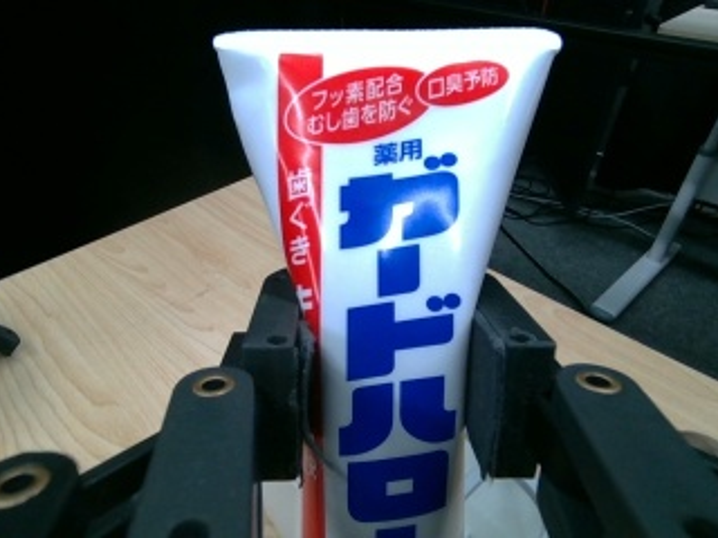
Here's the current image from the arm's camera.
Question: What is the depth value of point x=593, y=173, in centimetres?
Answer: 190.4 centimetres

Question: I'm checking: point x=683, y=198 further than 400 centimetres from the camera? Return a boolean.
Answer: False

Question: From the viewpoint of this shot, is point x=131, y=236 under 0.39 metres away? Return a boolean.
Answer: False

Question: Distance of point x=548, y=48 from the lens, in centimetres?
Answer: 7.1 centimetres

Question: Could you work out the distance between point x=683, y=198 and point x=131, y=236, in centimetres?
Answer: 156.8 centimetres

